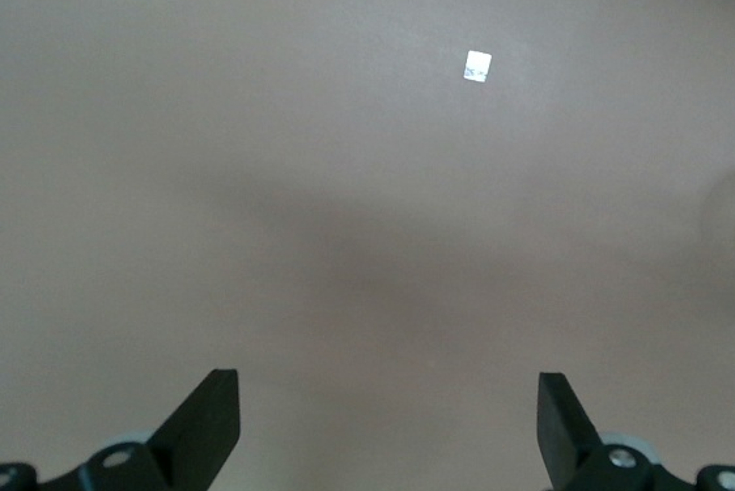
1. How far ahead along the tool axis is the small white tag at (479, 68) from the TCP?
The small white tag at (479, 68): 16.1 in.
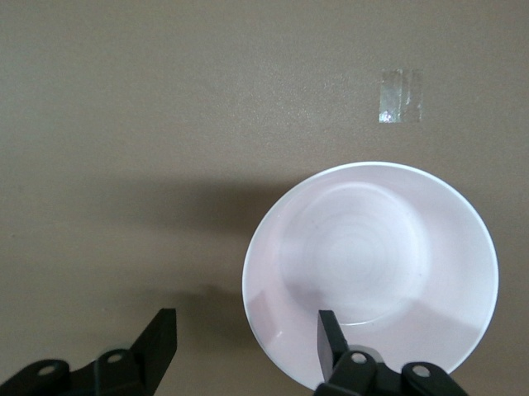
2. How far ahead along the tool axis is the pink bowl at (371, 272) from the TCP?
The pink bowl at (371, 272): 1.2 in.
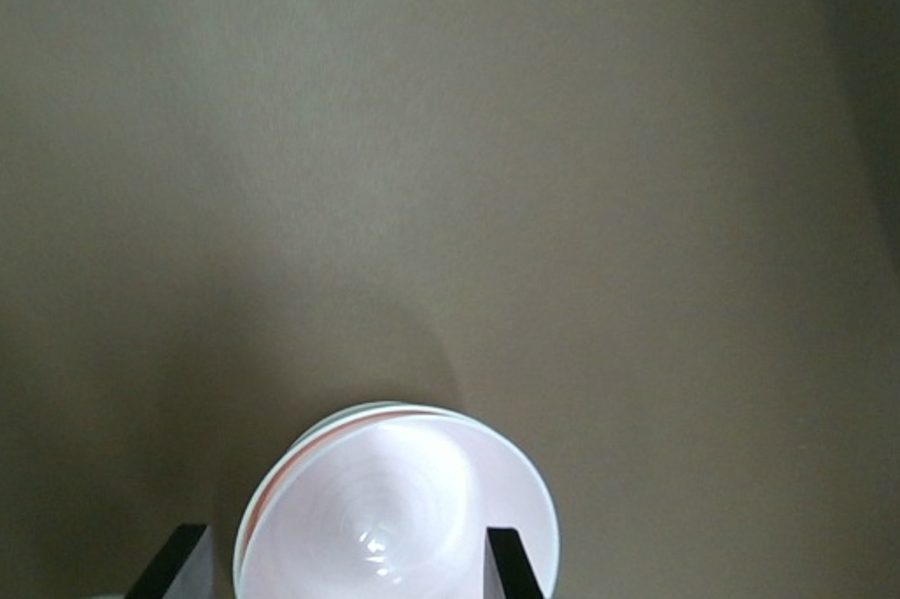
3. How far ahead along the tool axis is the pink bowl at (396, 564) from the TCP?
The pink bowl at (396, 564): 4.3 in.
